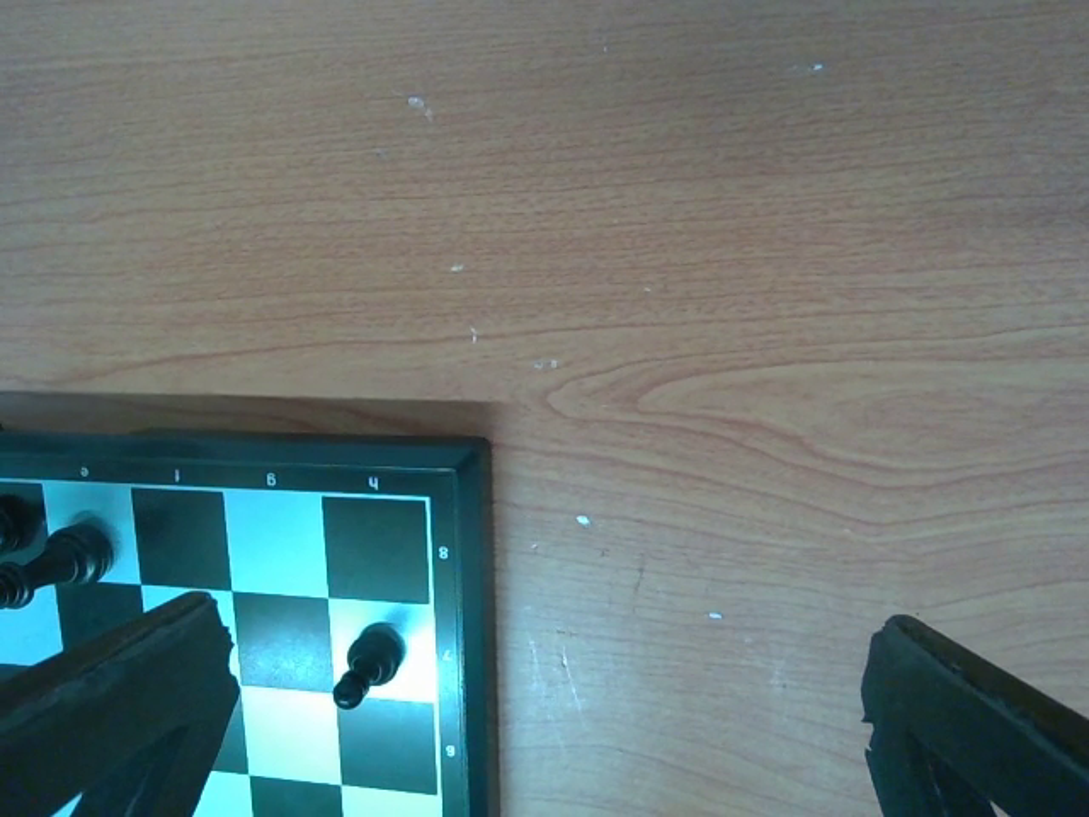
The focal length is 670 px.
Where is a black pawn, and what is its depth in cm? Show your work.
Position in the image: (376, 656)
Endpoints: (337, 702), (395, 634)
Size in the image = √((395 − 337)² + (702 − 634)²) = 89 px
Physical size ≈ 2.6 cm
Depth = focal length × physical size / size in the image = 670 × 2.6 / 89 = 19.6 cm
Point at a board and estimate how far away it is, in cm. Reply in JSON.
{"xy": [315, 540], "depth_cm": 19.5}
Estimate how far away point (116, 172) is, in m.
0.205
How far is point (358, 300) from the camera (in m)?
0.199
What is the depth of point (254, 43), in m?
0.191
